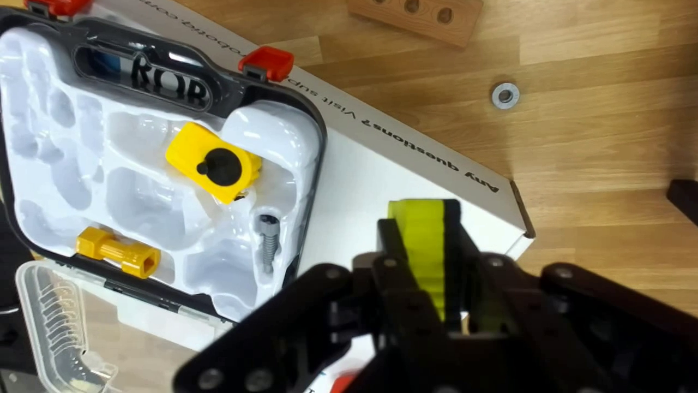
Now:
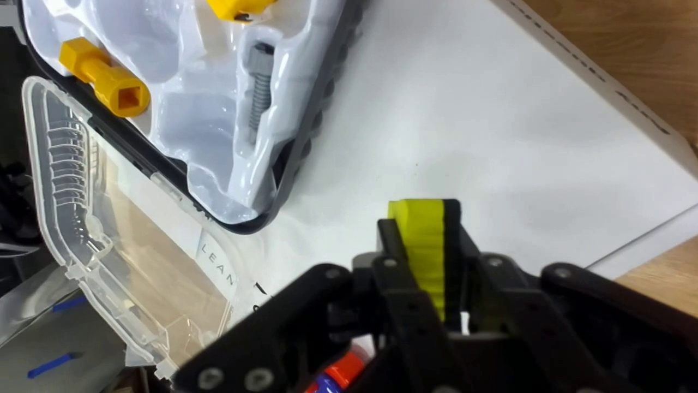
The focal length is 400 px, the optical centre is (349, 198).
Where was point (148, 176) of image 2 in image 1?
[175, 311]
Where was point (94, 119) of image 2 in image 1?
[109, 282]
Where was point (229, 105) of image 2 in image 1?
[231, 245]
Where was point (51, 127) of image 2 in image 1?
[43, 294]
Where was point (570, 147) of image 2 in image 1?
hidden
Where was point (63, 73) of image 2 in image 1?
[69, 255]
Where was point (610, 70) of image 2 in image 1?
[457, 149]
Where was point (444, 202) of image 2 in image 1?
moved
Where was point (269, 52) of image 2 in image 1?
[274, 222]
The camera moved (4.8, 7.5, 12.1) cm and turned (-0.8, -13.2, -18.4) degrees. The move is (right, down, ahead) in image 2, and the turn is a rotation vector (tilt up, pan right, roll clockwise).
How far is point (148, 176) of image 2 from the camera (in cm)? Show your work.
In image 1: (175, 311)
Lens distortion: small
Corrected for the turn = (175, 311) rotated by (0.8, 13.2, 18.4) degrees = (252, 255)
Parallax in x = 252 − 148 = 104 px
Pixels from centre = 252 − 349 = -97 px
Depth = (focal length × move right − pixels from centre × move ahead) ÷ parallax = (400 × 4.8 − (-97) × 12.1) ÷ 104 = (1920 − (-1173.7)) ÷ 104 = 3093.7 ÷ 104 = 29.7 cm
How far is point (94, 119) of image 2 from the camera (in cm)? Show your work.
In image 1: (109, 282)
Lens distortion: small
Corrected for the turn = (109, 282) rotated by (0.8, 13.2, 18.4) degrees = (209, 210)
Parallax in x = 209 − 94 = 115 px
Pixels from centre = 209 − 349 = -140 px
Depth = (focal length × move right − pixels from centre × move ahead) ÷ parallax = (400 × 4.8 − (-140) × 12.1) ÷ 115 = (1920 − (-1694)) ÷ 115 = 3614 ÷ 115 = 31.4 cm
